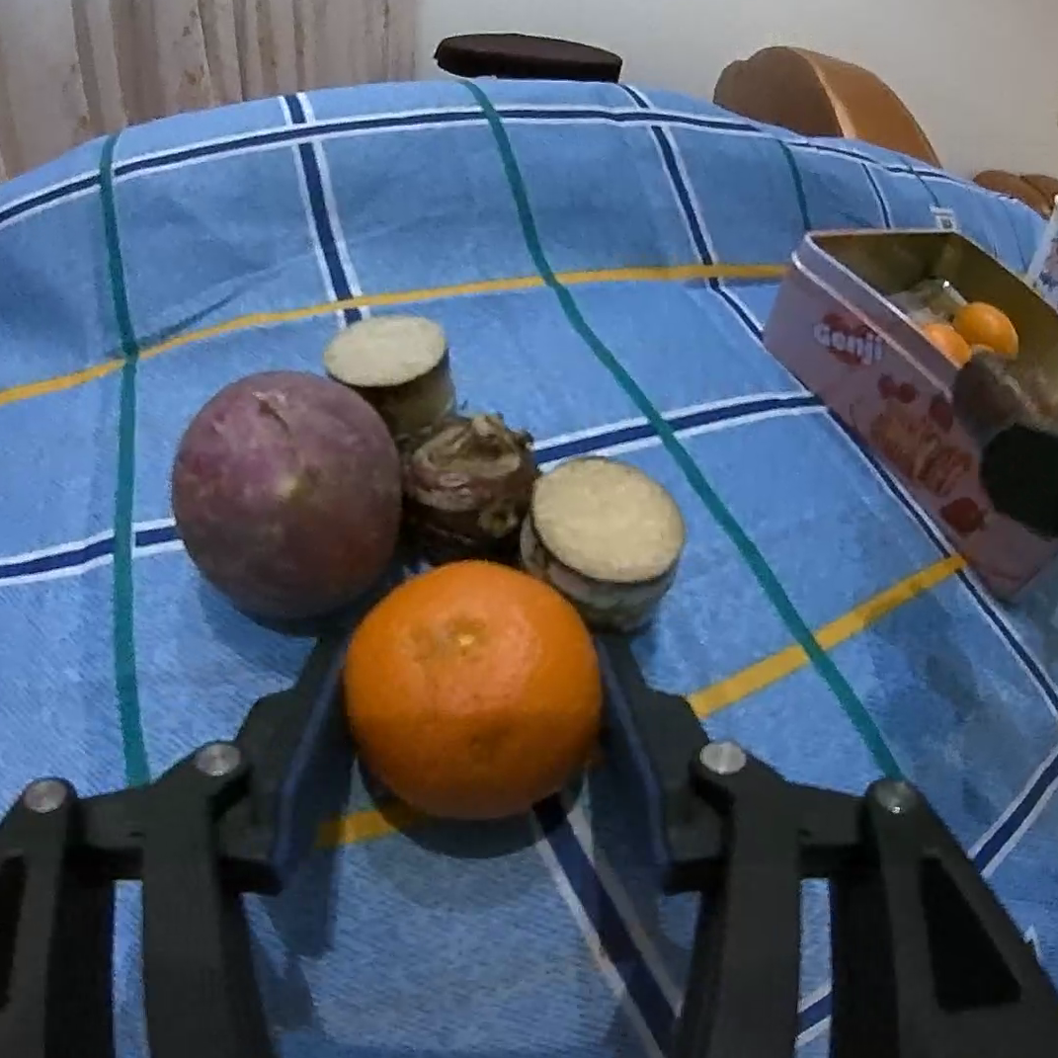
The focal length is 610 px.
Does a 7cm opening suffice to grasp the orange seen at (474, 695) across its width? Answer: yes
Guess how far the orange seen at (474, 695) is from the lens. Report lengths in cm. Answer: 8.8cm
